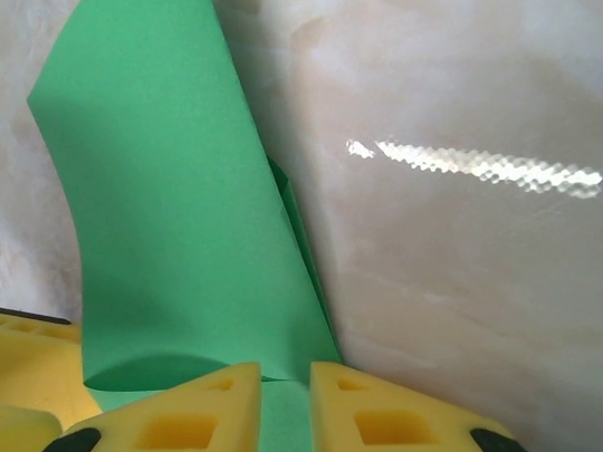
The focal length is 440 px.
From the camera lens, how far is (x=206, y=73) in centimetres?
9.5

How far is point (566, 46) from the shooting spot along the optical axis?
0.06m

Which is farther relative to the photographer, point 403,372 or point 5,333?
point 5,333

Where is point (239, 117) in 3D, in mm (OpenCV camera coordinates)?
(-13, -23, 93)

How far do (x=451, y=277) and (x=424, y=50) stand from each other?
3.8cm

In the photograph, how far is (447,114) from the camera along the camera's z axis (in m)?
0.07

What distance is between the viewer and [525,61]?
0.06 meters

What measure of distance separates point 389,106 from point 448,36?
0.57 inches

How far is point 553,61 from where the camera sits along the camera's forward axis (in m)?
0.06

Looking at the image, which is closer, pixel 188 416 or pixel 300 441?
pixel 188 416

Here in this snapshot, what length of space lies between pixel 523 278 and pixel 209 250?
65mm

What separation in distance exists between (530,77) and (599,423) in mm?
50

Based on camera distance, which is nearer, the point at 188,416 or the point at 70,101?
the point at 188,416

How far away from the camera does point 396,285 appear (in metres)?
0.08

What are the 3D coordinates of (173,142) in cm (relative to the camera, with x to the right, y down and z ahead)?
(-3.0, -2.0, 10.3)

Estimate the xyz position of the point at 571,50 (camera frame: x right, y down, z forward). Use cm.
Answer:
(3.7, -2.4, 6.0)

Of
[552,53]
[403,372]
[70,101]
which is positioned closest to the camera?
[552,53]

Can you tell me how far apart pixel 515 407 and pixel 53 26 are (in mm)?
188

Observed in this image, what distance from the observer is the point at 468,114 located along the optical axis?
0.228ft

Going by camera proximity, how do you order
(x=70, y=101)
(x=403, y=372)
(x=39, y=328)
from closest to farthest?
1. (x=403, y=372)
2. (x=70, y=101)
3. (x=39, y=328)

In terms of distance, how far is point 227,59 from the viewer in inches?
3.63

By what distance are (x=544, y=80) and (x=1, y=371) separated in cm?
15.7

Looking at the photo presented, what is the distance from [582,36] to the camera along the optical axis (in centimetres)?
5.9
